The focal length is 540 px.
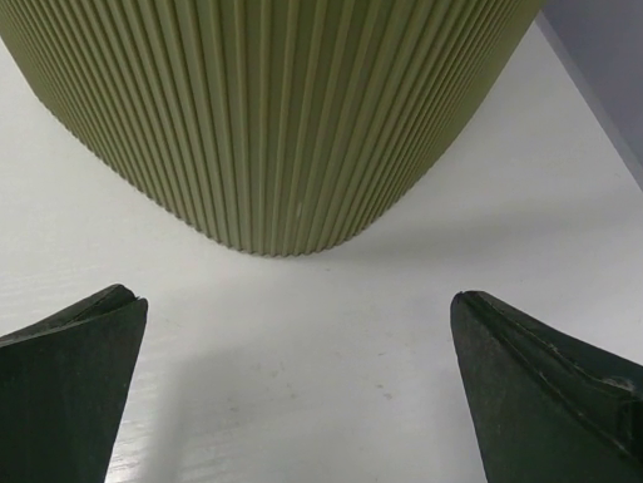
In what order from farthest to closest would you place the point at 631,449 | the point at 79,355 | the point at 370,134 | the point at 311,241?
the point at 311,241, the point at 370,134, the point at 79,355, the point at 631,449

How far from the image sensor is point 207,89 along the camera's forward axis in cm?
14.0

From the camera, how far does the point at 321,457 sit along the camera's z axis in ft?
0.60

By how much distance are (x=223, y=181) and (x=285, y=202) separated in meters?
0.02

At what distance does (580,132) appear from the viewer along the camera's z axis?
279 millimetres

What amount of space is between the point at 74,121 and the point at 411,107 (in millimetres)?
143

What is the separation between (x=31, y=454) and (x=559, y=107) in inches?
11.17

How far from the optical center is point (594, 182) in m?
0.26

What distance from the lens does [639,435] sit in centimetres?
6.9

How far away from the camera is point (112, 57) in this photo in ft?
0.49

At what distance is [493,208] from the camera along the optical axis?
0.806ft

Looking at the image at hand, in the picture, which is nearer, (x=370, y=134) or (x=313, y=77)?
(x=313, y=77)

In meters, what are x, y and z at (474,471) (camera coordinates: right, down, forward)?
(0.053, 0.079, 0.189)

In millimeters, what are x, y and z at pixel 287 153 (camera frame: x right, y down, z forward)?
(-10, -26, 157)

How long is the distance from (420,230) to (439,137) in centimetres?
4.3

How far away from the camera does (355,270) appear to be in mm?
221

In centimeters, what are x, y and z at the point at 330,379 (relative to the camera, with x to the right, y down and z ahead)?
(0.3, 5.0, 19.8)

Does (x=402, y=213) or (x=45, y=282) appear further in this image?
(x=402, y=213)

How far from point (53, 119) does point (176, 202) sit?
78 millimetres

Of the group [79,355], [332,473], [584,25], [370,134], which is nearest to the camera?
[79,355]

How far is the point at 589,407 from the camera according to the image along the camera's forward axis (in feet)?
0.27

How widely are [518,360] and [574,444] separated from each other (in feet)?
0.07
